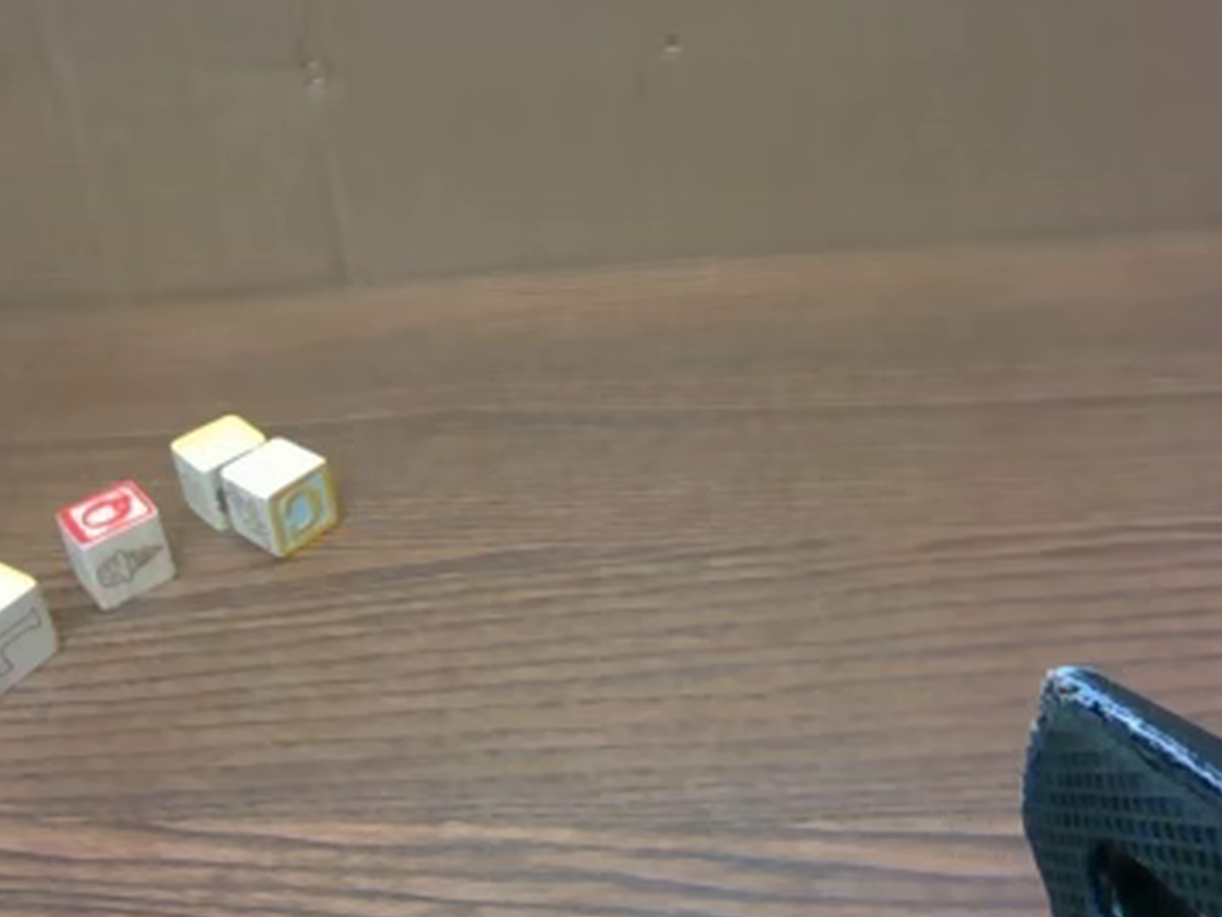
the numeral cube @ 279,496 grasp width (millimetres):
39
